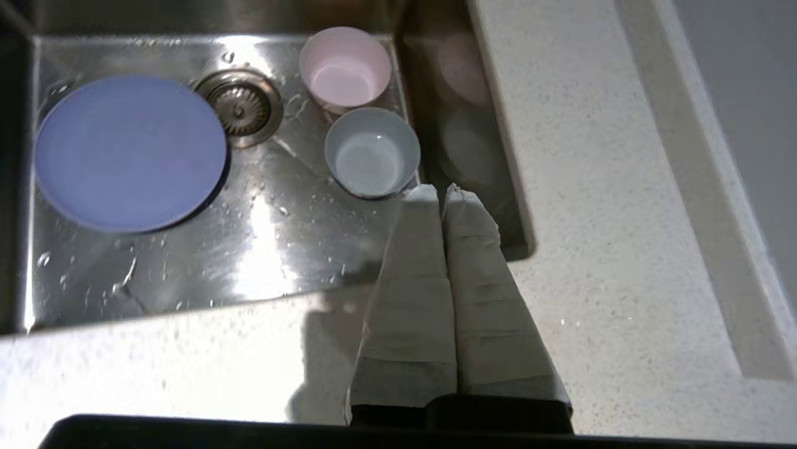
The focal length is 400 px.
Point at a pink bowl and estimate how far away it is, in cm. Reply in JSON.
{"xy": [344, 60], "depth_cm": 58.1}
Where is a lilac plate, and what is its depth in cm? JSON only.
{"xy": [131, 144], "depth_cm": 49.7}
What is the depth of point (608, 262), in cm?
34.1
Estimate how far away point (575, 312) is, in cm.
32.2
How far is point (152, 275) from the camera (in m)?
0.470
